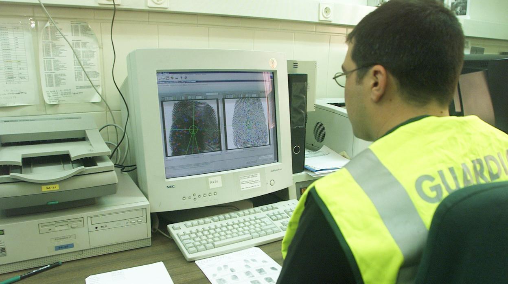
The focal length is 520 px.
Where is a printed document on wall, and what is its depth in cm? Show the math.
Position in the image: (67, 65)
Edges: (64, 20), (72, 102)
Size in pixels = sqrt((72 - 64)^2 + (102 - 20)^2) = 82 px
Physical size ≈ 27.5 cm
Distance = focal length * physical size / size in pixels = 520 * 27.5 / 82 = 174.4 cm
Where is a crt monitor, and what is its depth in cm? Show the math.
Position in the image: (207, 126)
Edges: (128, 104), (289, 147)
Size in pixels = sqrt((289 - 128)^2 + (147 - 104)^2) = 167 px
Physical size ≈ 49.7 cm
Distance = focal length * physical size / size in pixels = 520 * 49.7 / 167 = 154.8 cm
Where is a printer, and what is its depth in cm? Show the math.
Position in the image: (332, 128)
Edges: (315, 104), (356, 154)
Size in pixels = sqrt((356 - 315)^2 + (154 - 104)^2) = 65 px
Physical size ≈ 24.4 cm
Distance = focal length * physical size / size in pixels = 520 * 24.4 / 65 = 195.2 cm
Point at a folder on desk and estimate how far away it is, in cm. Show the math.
Position in the image: (324, 161)
Edges: (305, 161), (349, 160)
Size in pixels = sqrt((349 - 305)^2 + (161 - 160)^2) = 44 px
Physical size ≈ 15.5 cm
Distance = focal length * physical size / size in pixels = 520 * 15.5 / 44 = 183.2 cm
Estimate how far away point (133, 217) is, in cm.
143.0
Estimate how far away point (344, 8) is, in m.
2.203
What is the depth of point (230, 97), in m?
1.581
